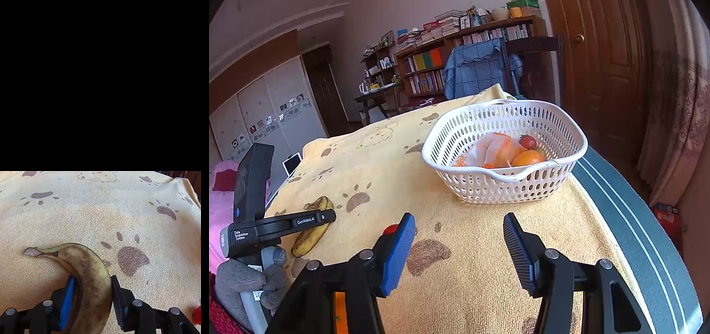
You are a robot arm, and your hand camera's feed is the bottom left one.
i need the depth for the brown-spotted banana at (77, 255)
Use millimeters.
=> 121 millimeters
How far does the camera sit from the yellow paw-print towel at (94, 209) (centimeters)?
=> 18.6 centimeters
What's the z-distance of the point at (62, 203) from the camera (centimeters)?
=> 17.9 centimeters
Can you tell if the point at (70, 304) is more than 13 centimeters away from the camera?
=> No
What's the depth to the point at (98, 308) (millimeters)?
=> 93 millimeters
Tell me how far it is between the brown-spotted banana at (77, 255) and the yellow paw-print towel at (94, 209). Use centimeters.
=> 9.4 centimeters
